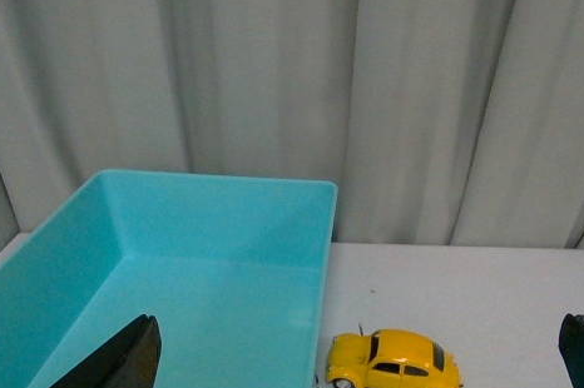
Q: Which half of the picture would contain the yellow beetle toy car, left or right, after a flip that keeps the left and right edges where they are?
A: right
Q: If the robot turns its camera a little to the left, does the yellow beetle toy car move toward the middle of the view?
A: no
